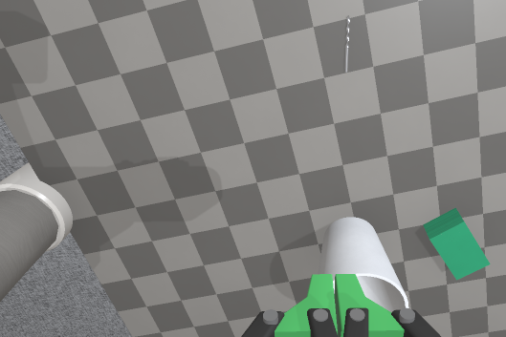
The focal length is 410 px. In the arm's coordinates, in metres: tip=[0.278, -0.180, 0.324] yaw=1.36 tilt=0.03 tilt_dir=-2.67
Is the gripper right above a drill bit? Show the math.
Drill bit: pixel (346, 46)
Spot straight below the gripper: (318, 86)
Offset right in the image ≈ 0.026 m
Offset up in the image ≈ 0.038 m
Image right, in the arm's axes = (cos(yaw), sin(yaw)) = (cos(1.36), sin(1.36)) = (0.209, 0.978)
Image up, in the arm's axes = (-sin(yaw), cos(yaw)) = (-0.978, 0.209)
Move = offset right · image right + offset up · image up = 0.026 · (0.209, 0.978) + 0.038 · (-0.978, 0.209) = (-0.032, 0.033) m
Goal = tip + move = (0.278, -0.180) + (-0.032, 0.033) = (0.246, -0.147) m
Length of the move = √((-0.032)² + 0.033²) = 0.046 m
Lined up (within 0.02 m)? 0.046 ≥ 0.02, so no
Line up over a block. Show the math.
Block: pixel (455, 243)
Spot straight below the gripper: (318, 86)
Offset right in the image ≈ 0.149 m
Offset up in the image ≈ -0.166 m
Image right, in the arm's axes = (cos(yaw), sin(yaw)) = (cos(1.36), sin(1.36)) = (0.209, 0.978)
Image up, in the arm's axes = (-sin(yaw), cos(yaw)) = (-0.978, 0.209)
Move = offset right · image right + offset up · image up = 0.149 · (0.209, 0.978) + (-0.166) · (-0.978, 0.209) = (0.193, 0.111) m
Goal = tip + move = (0.278, -0.180) + (0.193, 0.111) = (0.471, -0.069) m
Length of the move = √(0.193² + 0.111²) = 0.223 m
Already lined up (within 0.02 m)? 0.223 ≥ 0.02, so no
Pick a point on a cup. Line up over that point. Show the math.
Cup: pixel (362, 258)
Spot straight below the gripper: (318, 86)
Offset right in the image ≈ 0.039 m
Offset up in the image ≈ -0.139 m
Image right, in the arm's axes = (cos(yaw), sin(yaw)) = (cos(1.36), sin(1.36)) = (0.209, 0.978)
Image up, in the arm's axes = (-sin(yaw), cos(yaw)) = (-0.978, 0.209)
Move = offset right · image right + offset up · image up = 0.039 · (0.209, 0.978) + (-0.139) · (-0.978, 0.209) = (0.144, 0.009) m
Goal = tip + move = (0.278, -0.180) + (0.144, 0.009) = (0.422, -0.171) m
Length of the move = √(0.144² + 0.009²) = 0.144 m
Already lined up (within 0.02 m)? 0.144 ≥ 0.02, so no
